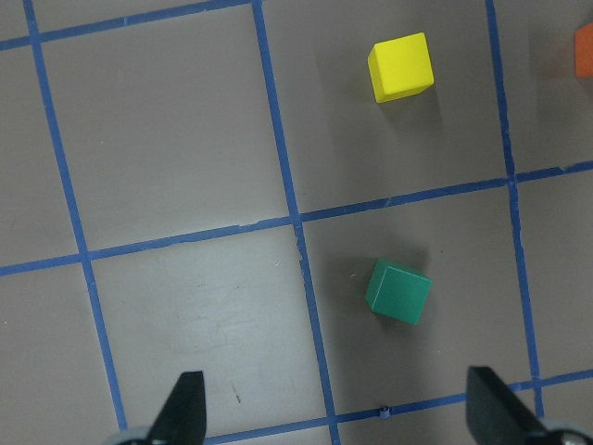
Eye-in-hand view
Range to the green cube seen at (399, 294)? About 433 mm
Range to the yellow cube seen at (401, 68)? About 413 mm
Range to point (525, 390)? About 496 mm
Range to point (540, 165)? About 470 mm
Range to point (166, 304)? About 484 mm
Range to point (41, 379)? About 493 mm
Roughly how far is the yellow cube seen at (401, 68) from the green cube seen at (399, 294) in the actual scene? About 222 mm
